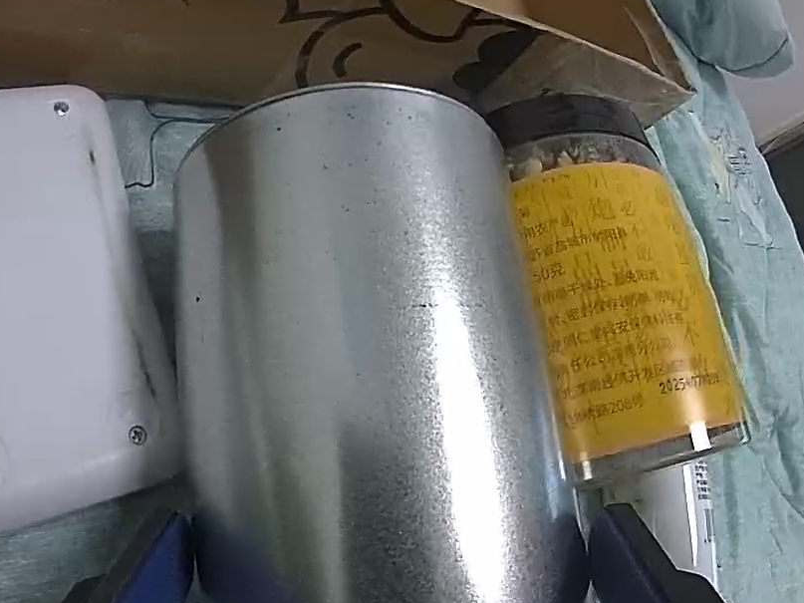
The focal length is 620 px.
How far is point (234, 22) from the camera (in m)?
0.14
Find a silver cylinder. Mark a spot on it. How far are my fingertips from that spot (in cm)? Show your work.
Where the fingertips would meet: pixel (387, 510), depth ≈ 13.1 cm
Silver cylinder: pixel (391, 554), depth ≈ 9.4 cm
Ahead = object depth - fingertip depth = 9.4 - 13.1 = -3.7 cm
Right of the fingertips ≈ 0.1 cm
Down from the fingertips ≈ -0.2 cm
Straight-line distance = √(ahead² + right² + down²) = √((-3.7)² + 0.1² + (-0.2)²) = 3.7 cm
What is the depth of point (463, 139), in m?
0.12
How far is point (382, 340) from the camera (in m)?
0.10
